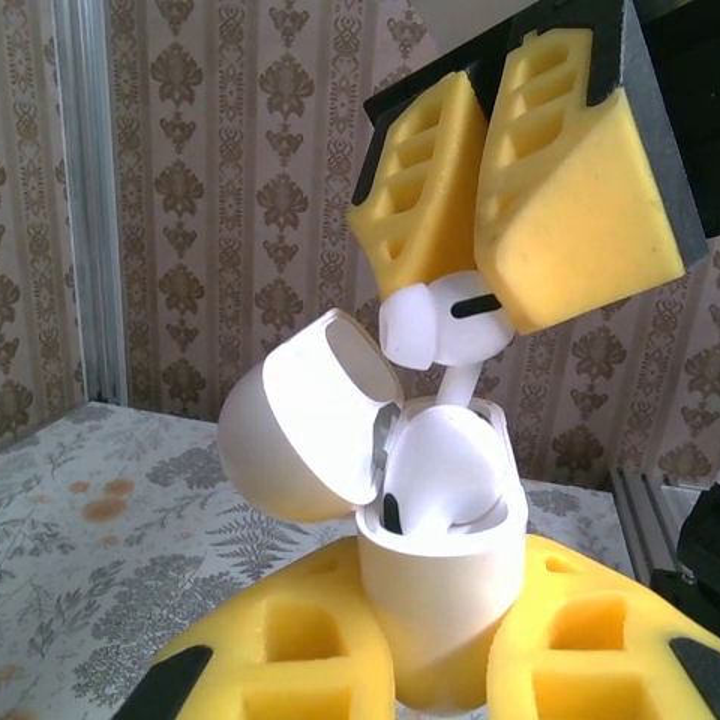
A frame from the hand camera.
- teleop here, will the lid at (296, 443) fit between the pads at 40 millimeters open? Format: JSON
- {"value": true}
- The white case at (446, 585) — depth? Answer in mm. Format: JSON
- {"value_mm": 64}
